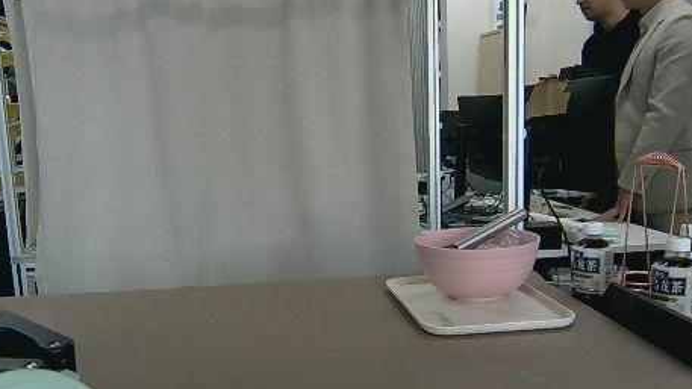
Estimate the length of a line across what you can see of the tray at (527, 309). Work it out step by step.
Real size ≈ 25.6 cm
Edge pixels: (401, 303), (573, 317)
Size in pixels = √((573 - 401)² + (317 - 303)²) = 173 px
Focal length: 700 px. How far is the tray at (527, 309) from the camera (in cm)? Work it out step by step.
Distance from the camera = focal length · real size / size in pixels = 700 · 25.6 / 173 = 103.6 cm
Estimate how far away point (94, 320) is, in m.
1.165
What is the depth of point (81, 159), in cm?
189.9
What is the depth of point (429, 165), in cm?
193.5
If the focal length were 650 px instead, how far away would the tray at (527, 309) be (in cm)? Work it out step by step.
Distance from the camera = focal length · real size / size in pixels = 650 · 25.6 / 173 = 96.2 cm
